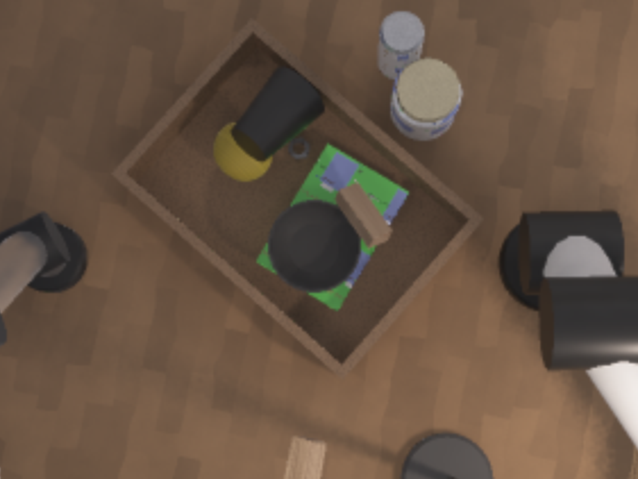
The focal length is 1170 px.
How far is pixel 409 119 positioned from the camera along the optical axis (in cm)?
142.1

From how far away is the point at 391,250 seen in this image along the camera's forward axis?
4.915 ft

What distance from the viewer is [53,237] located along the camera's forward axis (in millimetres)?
1374

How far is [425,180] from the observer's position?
1434 millimetres

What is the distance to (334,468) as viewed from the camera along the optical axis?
1.48m

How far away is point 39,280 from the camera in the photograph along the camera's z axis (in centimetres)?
147.6

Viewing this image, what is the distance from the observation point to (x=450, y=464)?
145.4 centimetres

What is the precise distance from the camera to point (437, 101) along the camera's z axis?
1404 mm

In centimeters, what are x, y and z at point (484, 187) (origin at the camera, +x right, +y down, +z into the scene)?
(21.2, -6.7, 150.6)

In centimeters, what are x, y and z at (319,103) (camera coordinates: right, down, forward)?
(0.0, -16.4, 141.3)

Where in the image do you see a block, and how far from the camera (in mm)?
(364,214), 1423 mm

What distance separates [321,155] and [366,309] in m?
0.20

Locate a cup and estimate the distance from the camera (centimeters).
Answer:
[278, 114], 139.2 centimeters

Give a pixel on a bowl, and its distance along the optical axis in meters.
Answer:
(314,246), 1.475 meters
